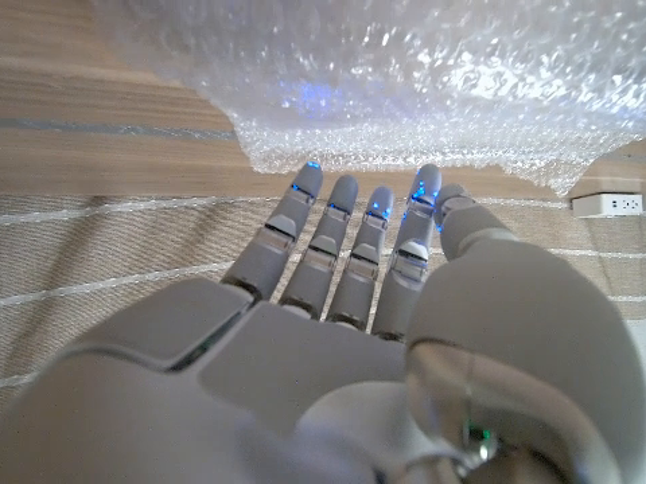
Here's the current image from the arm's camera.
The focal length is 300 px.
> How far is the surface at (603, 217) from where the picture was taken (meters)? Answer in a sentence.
The depth of the surface at (603, 217) is 0.682 m.
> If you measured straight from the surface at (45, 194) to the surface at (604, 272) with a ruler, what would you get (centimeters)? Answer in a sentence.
The surface at (45, 194) and the surface at (604, 272) are 115.7 cm apart.
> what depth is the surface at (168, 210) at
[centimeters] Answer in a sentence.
From the viewpoint of this photo, the surface at (168, 210) is 54.4 cm away.
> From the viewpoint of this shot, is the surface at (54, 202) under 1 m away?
Yes.
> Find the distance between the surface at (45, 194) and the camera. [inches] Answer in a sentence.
The surface at (45, 194) lies at roughly 19.5 in from the camera.
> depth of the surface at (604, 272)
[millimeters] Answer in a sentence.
The z-distance from the camera to the surface at (604, 272) is 684 mm.
